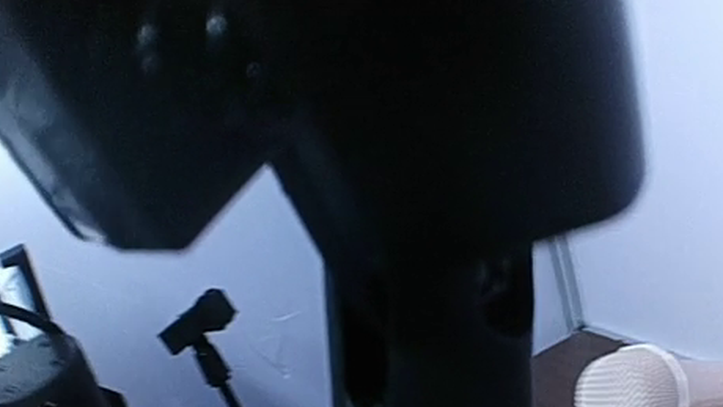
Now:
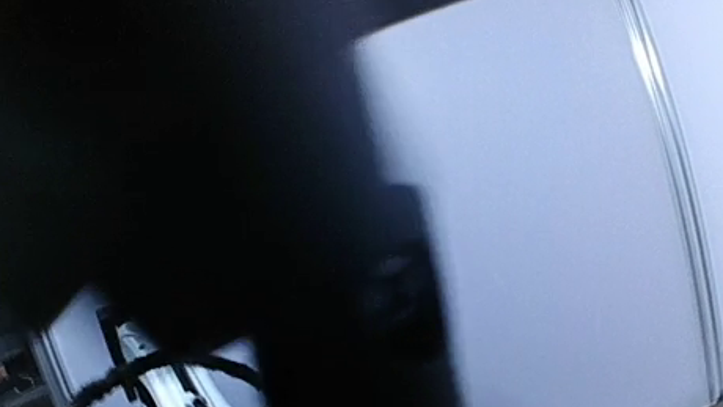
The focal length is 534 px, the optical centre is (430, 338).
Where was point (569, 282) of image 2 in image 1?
hidden
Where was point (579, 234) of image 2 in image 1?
hidden
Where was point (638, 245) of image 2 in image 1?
hidden
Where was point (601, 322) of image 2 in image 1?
hidden
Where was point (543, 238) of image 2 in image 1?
hidden
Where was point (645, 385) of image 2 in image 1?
hidden
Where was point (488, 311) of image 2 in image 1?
hidden
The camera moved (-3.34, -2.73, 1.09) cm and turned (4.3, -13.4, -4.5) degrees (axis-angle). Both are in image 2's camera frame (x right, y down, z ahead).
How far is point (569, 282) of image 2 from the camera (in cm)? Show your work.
Same point in image 1: hidden, so can't triangulate
Depth by eye ≈ 79.1 cm
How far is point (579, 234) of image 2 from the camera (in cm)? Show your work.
Same point in image 1: hidden, so can't triangulate
Depth by eye ≈ 78.2 cm
